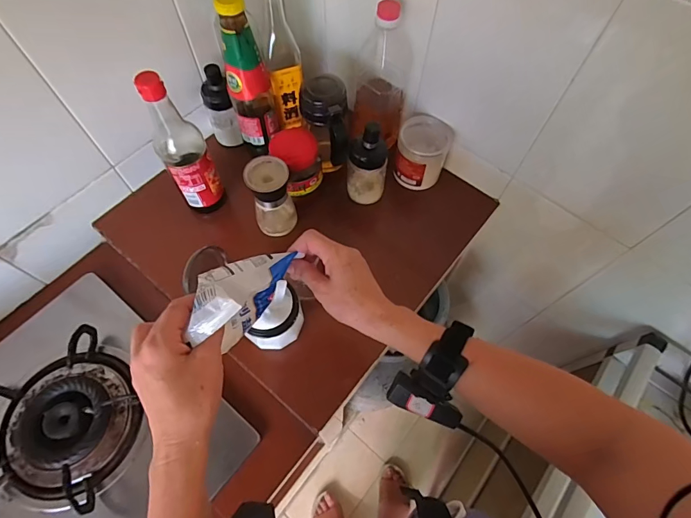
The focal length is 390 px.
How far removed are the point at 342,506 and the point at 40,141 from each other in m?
1.19

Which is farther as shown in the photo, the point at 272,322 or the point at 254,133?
the point at 254,133

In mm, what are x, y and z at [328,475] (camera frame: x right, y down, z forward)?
(-54, 677, 1235)

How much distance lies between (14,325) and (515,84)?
33.03 inches

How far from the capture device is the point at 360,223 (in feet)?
2.71

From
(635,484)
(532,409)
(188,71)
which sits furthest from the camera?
(188,71)

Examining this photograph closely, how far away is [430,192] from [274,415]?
47.5 centimetres

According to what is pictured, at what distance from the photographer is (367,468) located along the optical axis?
48.83 inches

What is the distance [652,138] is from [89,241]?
0.91m

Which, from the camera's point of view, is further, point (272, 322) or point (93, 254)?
point (93, 254)

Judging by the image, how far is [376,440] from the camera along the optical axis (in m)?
1.27

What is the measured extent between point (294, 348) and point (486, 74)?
485 millimetres

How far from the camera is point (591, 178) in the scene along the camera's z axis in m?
0.76

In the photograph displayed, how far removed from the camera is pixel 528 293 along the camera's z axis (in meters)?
1.00

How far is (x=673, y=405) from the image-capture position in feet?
2.25

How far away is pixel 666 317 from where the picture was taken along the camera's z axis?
0.66m

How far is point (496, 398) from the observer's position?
335 millimetres

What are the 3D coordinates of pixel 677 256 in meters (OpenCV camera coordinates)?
(0.496, -0.004, 0.583)

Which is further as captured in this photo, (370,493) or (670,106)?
(370,493)

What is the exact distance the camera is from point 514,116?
570mm

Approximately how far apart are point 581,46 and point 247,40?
0.42 meters

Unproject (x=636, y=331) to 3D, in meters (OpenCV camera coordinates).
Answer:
(0.516, 0.129, 0.692)

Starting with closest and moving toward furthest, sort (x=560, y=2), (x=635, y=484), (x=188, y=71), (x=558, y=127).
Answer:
(x=635, y=484) → (x=560, y=2) → (x=188, y=71) → (x=558, y=127)
